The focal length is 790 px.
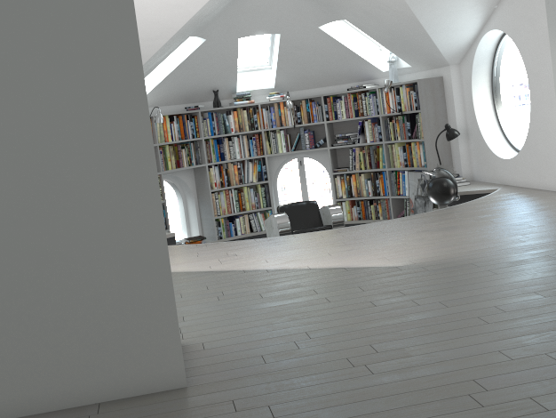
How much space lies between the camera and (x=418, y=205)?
10328 millimetres

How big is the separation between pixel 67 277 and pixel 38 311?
177mm

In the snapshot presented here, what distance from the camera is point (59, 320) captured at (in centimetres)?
326

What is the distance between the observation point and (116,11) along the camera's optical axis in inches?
125

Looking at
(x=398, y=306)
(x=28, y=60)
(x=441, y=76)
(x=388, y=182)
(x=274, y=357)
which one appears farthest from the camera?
(x=388, y=182)

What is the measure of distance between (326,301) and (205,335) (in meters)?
0.77

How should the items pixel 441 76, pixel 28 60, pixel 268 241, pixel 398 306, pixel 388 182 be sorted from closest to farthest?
1. pixel 28 60
2. pixel 398 306
3. pixel 268 241
4. pixel 441 76
5. pixel 388 182

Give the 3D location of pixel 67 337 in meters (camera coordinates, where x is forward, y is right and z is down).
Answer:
(3.27, -0.87, 0.53)

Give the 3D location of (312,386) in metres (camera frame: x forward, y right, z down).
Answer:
(3.17, 0.14, 0.70)

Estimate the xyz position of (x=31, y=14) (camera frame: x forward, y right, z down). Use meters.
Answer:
(3.13, -0.99, -0.78)

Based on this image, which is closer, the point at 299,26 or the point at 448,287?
the point at 448,287

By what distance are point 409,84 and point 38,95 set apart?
25.9 ft

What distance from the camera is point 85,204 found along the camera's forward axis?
3.23 m

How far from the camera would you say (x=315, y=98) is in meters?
11.7

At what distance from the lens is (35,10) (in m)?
3.13

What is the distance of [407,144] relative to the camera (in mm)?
10657

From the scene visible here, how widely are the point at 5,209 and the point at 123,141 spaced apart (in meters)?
0.54

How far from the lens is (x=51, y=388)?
3279mm

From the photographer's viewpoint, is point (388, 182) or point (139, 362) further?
point (388, 182)

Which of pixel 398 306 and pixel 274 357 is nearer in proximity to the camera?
pixel 274 357

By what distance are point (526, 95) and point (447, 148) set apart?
78.3 ft

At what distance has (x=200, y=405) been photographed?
10.3 ft

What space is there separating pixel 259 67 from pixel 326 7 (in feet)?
6.92
